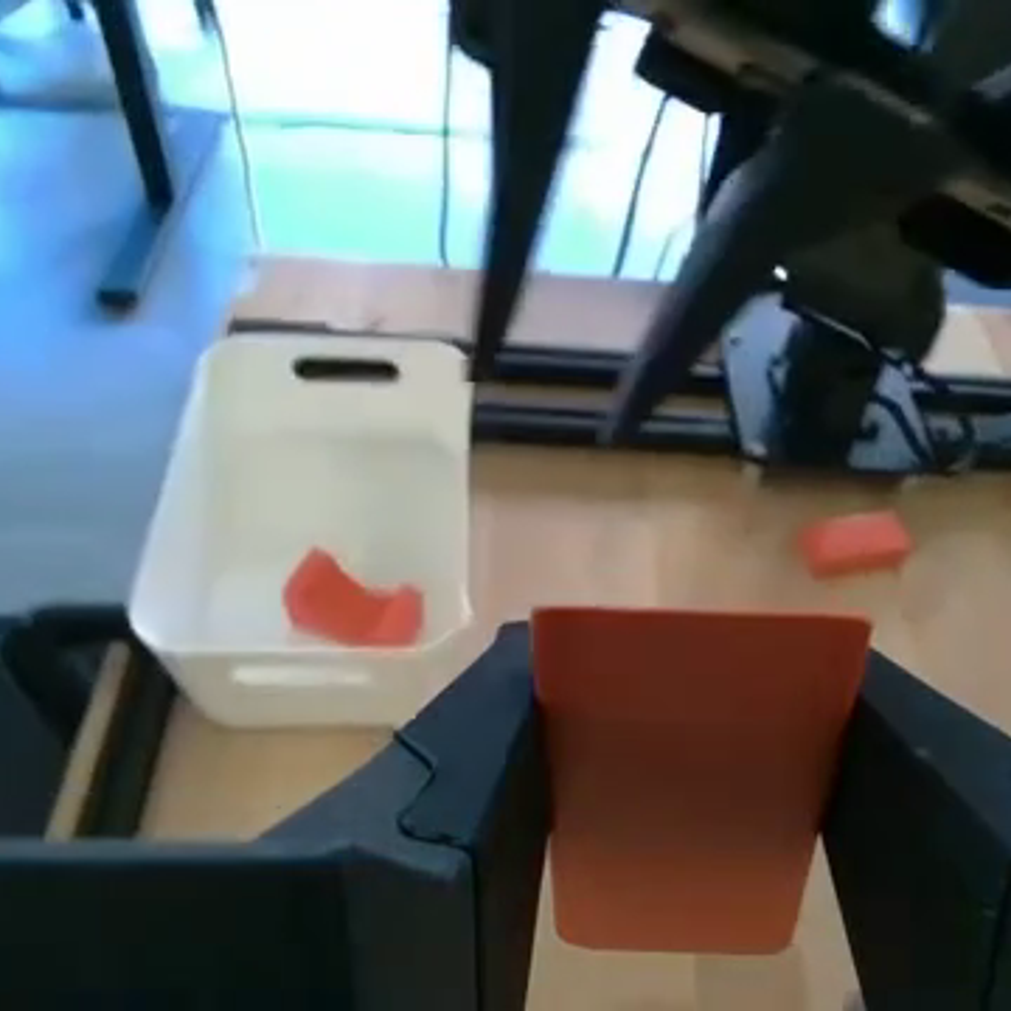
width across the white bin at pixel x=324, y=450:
14.8 centimetres
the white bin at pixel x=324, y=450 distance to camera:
52.6 centimetres
